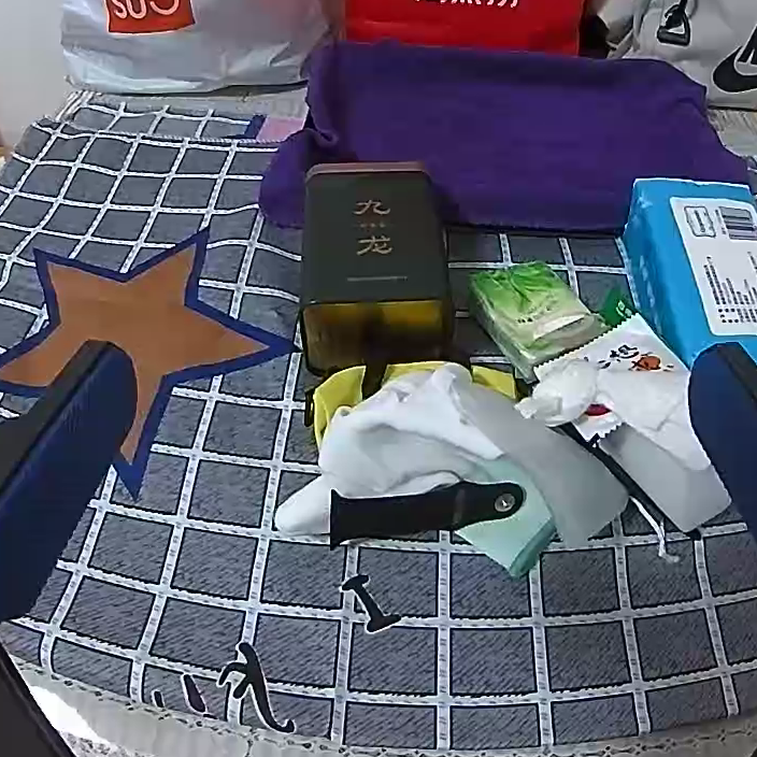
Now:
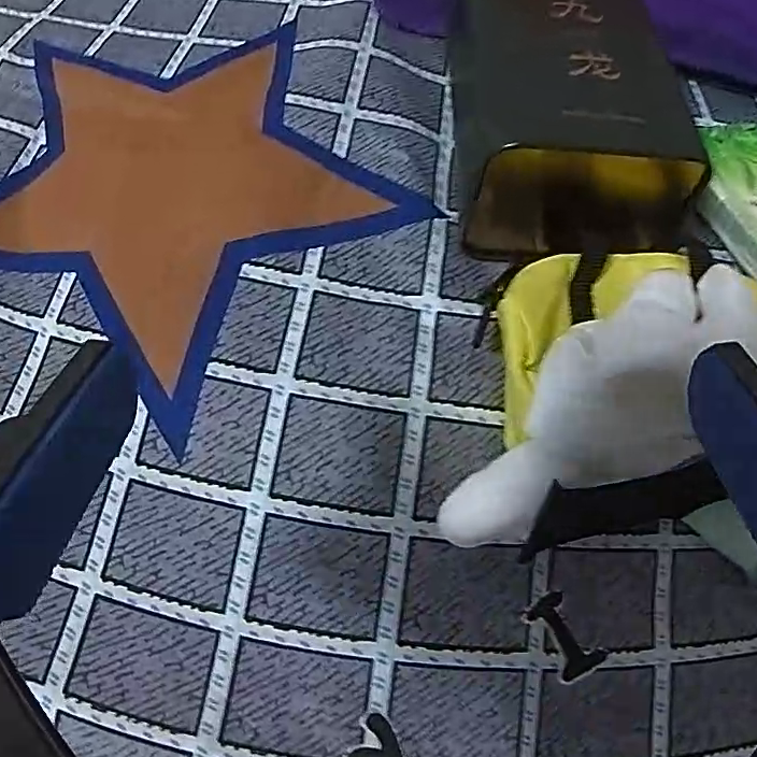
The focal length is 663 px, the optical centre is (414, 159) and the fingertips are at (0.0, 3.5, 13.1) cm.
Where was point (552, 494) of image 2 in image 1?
[333, 501]
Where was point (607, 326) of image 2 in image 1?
[362, 405]
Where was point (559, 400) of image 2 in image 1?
[332, 448]
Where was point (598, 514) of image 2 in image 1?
[369, 518]
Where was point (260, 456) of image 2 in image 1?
[182, 495]
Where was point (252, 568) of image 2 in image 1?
[175, 558]
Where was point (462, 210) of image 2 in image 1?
[304, 346]
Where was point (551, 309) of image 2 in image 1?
[346, 400]
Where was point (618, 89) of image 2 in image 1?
[389, 259]
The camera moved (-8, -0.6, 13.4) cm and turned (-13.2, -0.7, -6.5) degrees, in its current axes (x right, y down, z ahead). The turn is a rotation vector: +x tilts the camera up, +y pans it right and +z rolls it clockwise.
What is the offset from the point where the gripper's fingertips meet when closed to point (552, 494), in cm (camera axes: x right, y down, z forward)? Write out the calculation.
Match in image 1: (333, 501)
Lens distortion: too large to triangulate
Depth by eye ≈ 15.3 cm
Right of the camera ≈ 3.6 cm
Down from the camera ≈ 8.7 cm
From the fingertips = (right, down, depth) - fingertips = (3.6, 8.7, 15.3) - (0.0, 3.5, 13.1) = (3.6, 5.2, 2.2) cm
Between the fingers? no
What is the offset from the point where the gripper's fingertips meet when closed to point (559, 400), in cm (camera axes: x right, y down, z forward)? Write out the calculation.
Match in image 1: (332, 448)
Lens distortion: too large to triangulate
Depth by eye ≈ 15.7 cm
Right of the camera ≈ 3.7 cm
Down from the camera ≈ 6.1 cm
From the fingertips = (right, down, depth) - fingertips = (3.7, 6.1, 15.7) - (0.0, 3.5, 13.1) = (3.7, 2.6, 2.6) cm
Between the fingers? no
